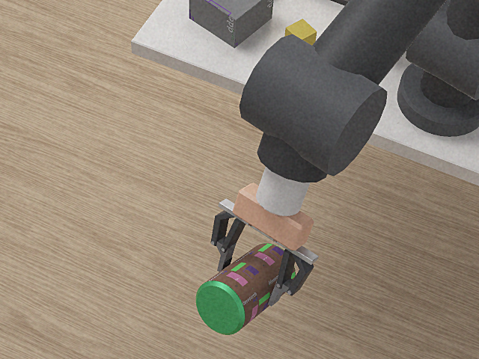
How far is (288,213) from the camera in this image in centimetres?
95.8

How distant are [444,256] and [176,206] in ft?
2.04

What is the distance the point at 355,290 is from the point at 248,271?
0.99 metres

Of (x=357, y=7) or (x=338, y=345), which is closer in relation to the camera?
(x=357, y=7)

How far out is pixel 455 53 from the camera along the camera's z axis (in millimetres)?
1195

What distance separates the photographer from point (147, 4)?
2452 millimetres

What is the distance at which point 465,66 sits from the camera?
3.908 feet

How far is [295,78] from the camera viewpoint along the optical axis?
0.87 meters

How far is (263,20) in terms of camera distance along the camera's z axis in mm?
1404

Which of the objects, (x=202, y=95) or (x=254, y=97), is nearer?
(x=254, y=97)

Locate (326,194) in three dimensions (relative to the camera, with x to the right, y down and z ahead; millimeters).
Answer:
(205, 36, 2105)

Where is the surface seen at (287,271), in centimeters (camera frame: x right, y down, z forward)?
(5.3, 10.2, 99.4)

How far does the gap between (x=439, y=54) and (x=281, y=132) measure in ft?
1.34

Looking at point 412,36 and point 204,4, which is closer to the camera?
point 412,36

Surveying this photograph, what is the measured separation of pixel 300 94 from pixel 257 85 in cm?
4.6

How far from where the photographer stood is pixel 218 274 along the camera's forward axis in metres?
1.01

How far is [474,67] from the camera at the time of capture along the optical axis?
1.19m

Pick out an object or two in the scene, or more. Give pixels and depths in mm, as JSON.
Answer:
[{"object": "can", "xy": [240, 289], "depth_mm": 985}]
